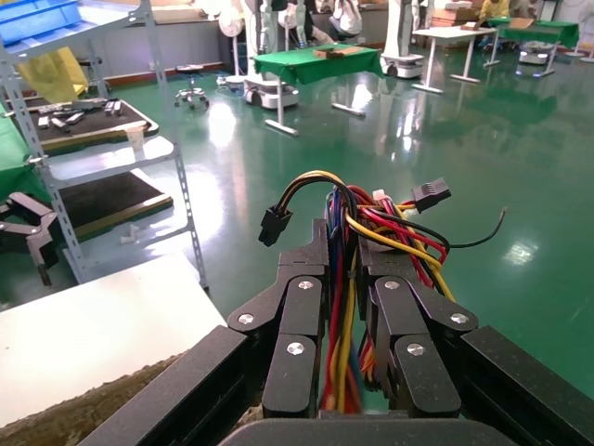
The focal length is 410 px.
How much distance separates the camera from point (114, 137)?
179.7 cm

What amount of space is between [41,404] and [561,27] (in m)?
7.81

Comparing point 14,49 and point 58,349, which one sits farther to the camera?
point 14,49

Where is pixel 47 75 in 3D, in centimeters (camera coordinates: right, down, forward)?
(-171.7, -101.6, 285.8)

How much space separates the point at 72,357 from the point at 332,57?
3.74 meters

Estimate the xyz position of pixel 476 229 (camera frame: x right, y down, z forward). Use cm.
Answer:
(118.2, 4.0, 260.2)

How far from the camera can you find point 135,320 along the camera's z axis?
3.319 ft

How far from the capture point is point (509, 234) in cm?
254.0

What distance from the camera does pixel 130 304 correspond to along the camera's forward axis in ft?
3.47

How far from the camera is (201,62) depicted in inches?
258.91

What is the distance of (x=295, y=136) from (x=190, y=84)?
7.363 feet

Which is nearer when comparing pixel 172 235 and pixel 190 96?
pixel 172 235

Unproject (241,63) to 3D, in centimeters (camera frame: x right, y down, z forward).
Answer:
(-84.9, -247.3, 633.7)

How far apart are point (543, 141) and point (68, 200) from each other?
414.9 cm

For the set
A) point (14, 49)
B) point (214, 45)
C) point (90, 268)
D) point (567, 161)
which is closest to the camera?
point (14, 49)

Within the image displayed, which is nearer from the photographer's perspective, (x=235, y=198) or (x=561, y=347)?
(x=561, y=347)

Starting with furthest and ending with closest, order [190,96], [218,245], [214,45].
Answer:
[214,45] > [190,96] > [218,245]

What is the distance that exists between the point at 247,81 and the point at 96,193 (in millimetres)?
3465

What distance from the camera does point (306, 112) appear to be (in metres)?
4.77

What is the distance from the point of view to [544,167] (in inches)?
135.19

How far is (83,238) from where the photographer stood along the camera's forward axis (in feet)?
5.83

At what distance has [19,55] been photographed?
1256 millimetres

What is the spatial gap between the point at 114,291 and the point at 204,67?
624.6 centimetres
